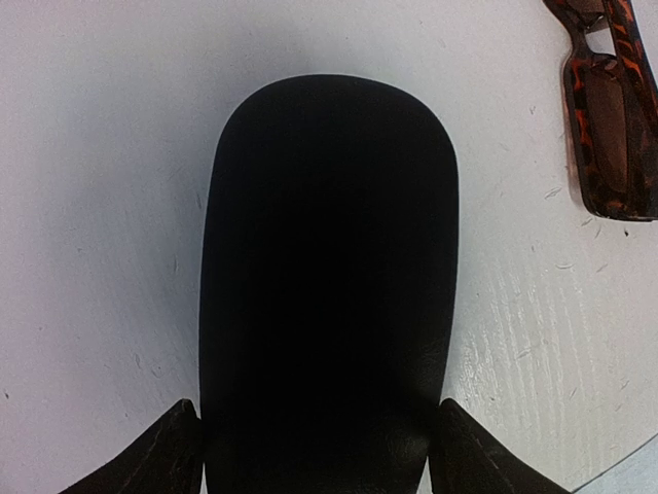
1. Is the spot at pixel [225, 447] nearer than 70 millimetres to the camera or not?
no
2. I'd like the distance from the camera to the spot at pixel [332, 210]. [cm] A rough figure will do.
approximately 8 centimetres
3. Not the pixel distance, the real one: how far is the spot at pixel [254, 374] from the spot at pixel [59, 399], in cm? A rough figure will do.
approximately 12 centimetres
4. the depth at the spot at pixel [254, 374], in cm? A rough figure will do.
approximately 8 centimetres
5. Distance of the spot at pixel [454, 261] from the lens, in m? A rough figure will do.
approximately 0.09 metres
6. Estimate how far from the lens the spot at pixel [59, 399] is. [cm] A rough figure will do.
approximately 12 centimetres
